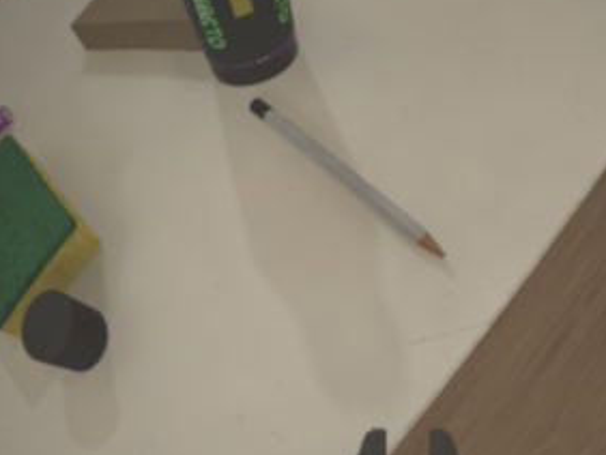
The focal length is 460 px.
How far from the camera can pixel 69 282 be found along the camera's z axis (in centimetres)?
20.1

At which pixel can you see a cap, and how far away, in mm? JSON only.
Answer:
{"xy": [63, 331], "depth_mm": 163}

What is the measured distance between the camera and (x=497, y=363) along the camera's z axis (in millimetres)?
775

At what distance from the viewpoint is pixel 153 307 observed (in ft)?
0.62

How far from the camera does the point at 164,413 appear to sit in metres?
0.17

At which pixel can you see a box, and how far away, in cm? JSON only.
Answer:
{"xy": [145, 5], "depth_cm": 24.9}

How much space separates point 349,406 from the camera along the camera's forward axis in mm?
158

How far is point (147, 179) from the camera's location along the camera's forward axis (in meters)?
0.22

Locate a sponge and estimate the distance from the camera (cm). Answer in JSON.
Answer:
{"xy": [16, 235], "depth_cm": 18.9}

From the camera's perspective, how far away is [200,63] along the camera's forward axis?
250 mm

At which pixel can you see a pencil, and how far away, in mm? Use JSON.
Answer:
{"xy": [349, 179], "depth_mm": 191}

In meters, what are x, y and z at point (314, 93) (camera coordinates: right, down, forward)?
(0.004, -0.067, 0.225)

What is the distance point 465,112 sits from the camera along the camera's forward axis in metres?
0.21

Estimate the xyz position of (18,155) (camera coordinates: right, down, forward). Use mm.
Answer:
(-149, -44, 212)
